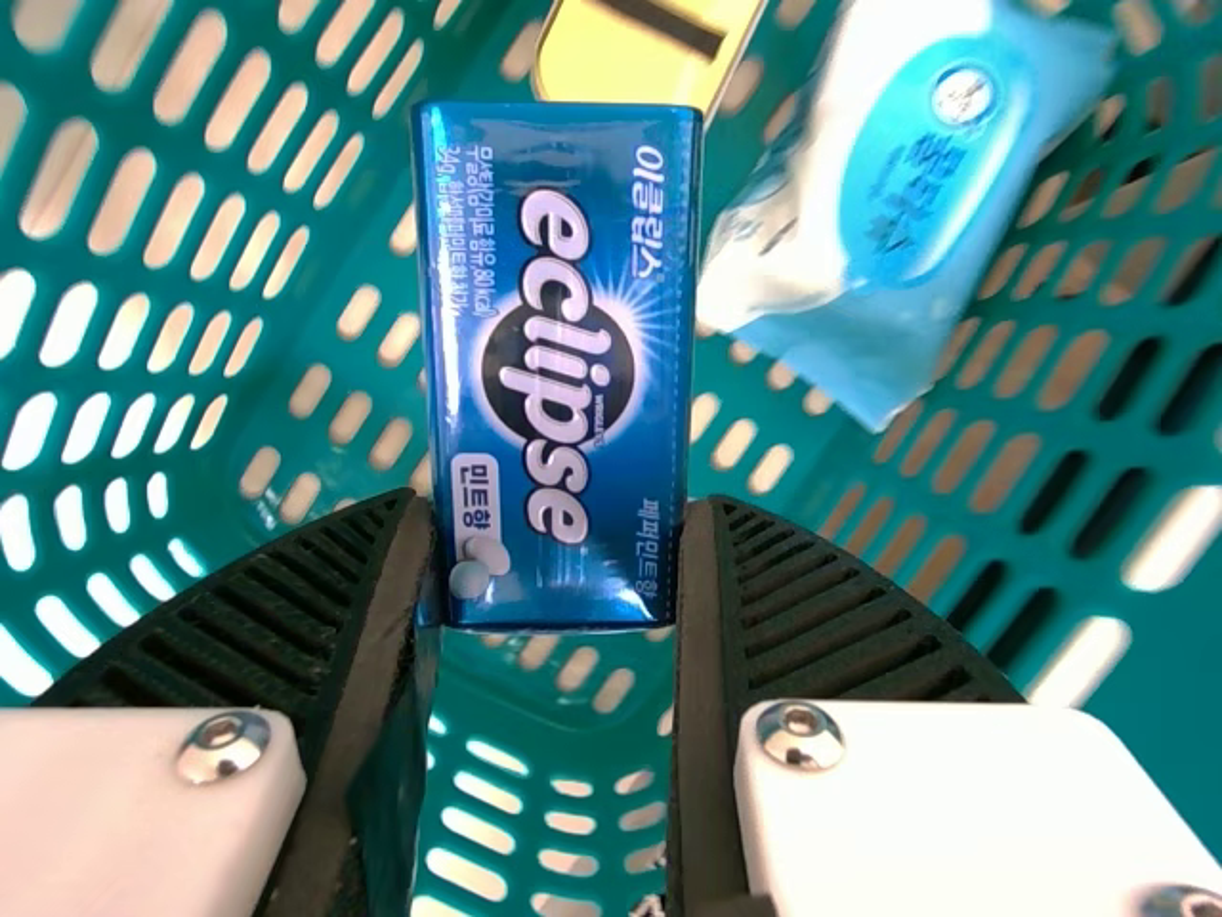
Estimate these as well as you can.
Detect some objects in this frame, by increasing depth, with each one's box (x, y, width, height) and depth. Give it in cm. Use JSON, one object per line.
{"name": "blue white wipes pack", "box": [414, 103, 289, 527], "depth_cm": 10.6}
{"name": "green plastic basket", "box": [0, 0, 1222, 913], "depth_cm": 22.3}
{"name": "blue white wipes pack", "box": [697, 0, 416, 430], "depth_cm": 22.9}

